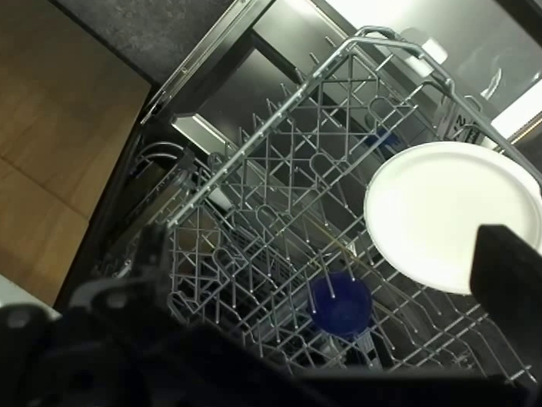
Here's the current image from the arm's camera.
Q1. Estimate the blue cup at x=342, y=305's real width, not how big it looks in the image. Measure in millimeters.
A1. 80

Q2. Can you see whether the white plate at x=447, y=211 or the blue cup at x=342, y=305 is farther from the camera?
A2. blue cup

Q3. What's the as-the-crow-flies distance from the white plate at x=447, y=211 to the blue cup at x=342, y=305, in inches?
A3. 7.2

